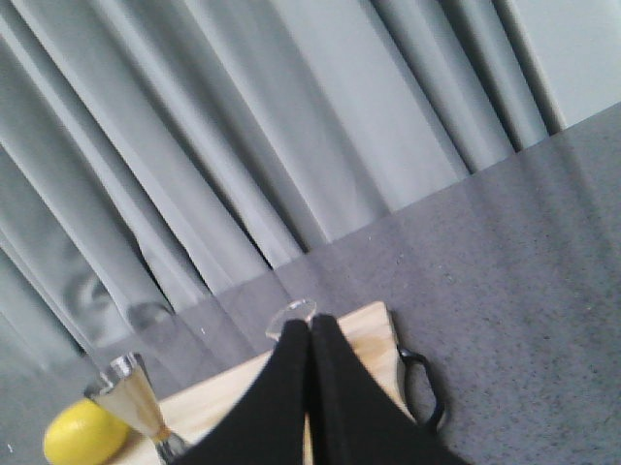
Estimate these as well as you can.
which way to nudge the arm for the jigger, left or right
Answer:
left
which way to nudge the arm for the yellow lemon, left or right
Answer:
left
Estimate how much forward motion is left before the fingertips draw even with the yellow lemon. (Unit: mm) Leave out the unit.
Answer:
251
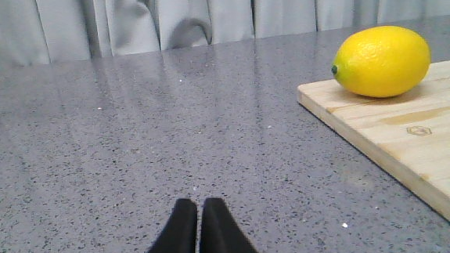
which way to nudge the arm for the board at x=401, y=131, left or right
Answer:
right
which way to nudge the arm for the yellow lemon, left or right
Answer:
right
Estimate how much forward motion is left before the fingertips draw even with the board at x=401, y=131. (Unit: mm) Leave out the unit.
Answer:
168
